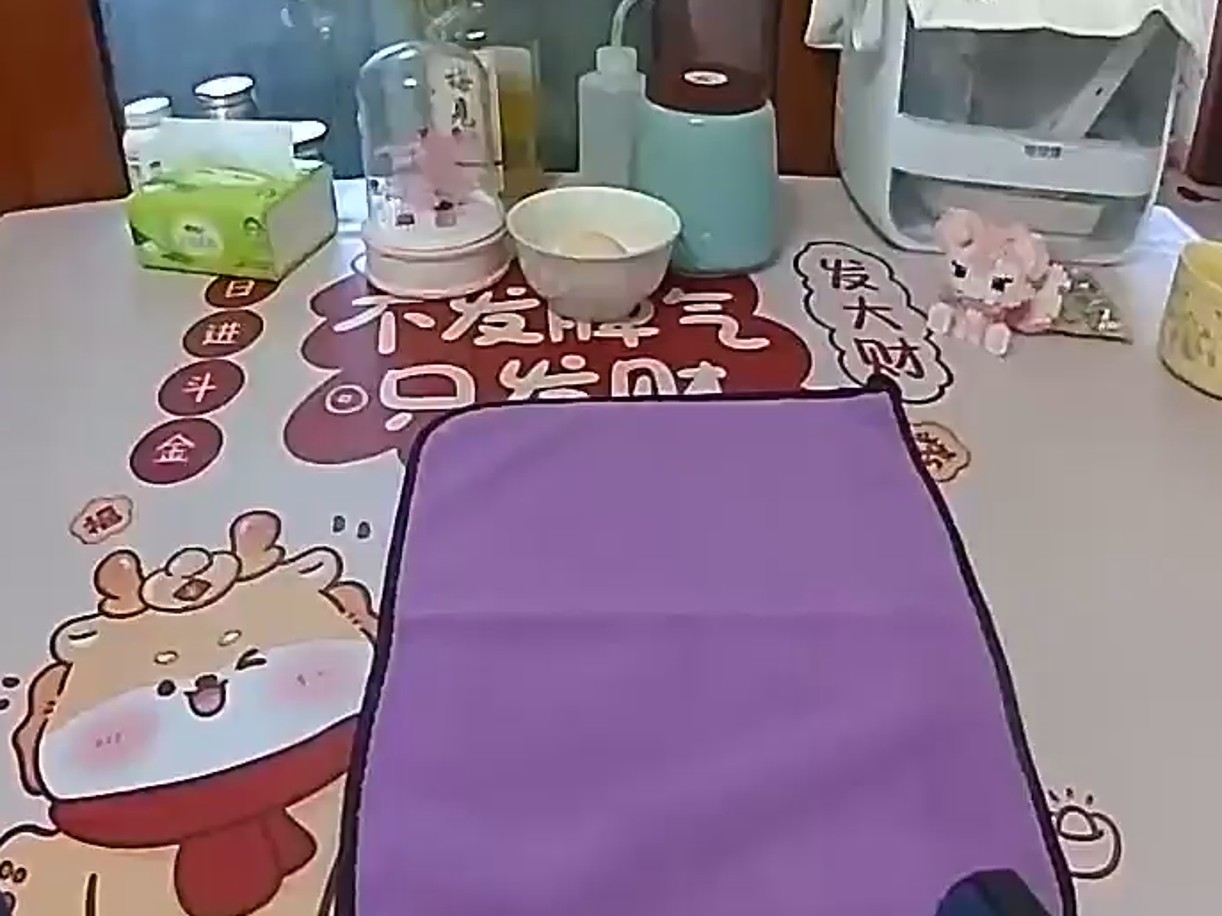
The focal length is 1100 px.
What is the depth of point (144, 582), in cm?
54.8
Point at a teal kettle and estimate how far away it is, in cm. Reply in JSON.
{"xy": [708, 153], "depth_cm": 69.2}
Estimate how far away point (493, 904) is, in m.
0.398
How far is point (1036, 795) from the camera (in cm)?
41.1
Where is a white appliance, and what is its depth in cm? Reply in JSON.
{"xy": [1014, 25], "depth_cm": 61.2}
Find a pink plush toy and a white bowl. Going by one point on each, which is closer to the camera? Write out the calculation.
Pink plush toy: pixel (1004, 281), depth ≈ 64.7 cm
White bowl: pixel (589, 242), depth ≈ 72.1 cm
Compare the depths: 64.7 < 72.1
Answer: pink plush toy
